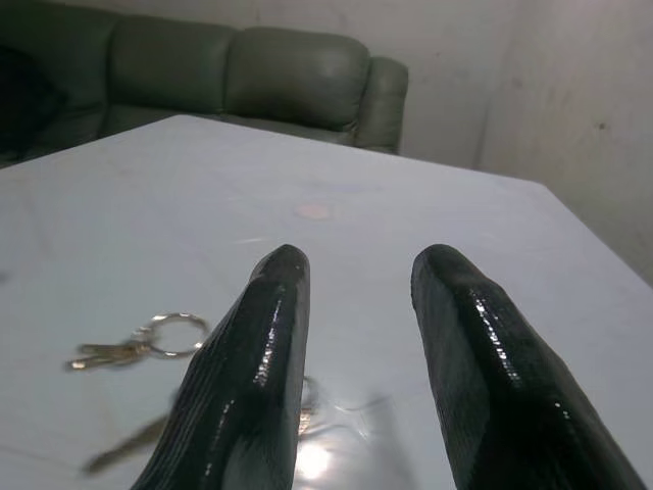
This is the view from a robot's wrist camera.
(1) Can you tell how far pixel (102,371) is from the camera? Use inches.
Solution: 9.9 inches.
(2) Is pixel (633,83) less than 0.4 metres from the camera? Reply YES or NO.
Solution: NO.
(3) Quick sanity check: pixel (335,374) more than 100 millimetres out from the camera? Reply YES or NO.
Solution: YES.
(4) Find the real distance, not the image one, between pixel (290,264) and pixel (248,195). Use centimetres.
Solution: 46.3 centimetres.
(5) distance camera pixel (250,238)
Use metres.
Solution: 0.430 metres.
